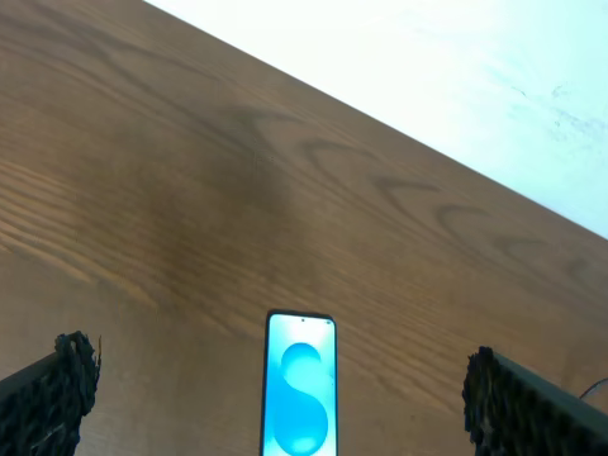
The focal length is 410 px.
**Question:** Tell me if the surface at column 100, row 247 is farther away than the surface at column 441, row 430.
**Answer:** No

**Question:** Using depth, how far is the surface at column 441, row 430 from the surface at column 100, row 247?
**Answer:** 402 mm

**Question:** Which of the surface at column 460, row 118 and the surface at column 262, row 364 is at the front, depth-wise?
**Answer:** The surface at column 262, row 364

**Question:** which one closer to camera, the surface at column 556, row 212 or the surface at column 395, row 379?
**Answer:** The surface at column 395, row 379

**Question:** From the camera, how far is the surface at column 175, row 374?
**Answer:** 365 mm

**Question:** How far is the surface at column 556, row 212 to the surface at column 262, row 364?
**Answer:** 544 mm

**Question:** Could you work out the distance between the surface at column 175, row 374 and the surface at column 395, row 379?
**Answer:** 234 mm

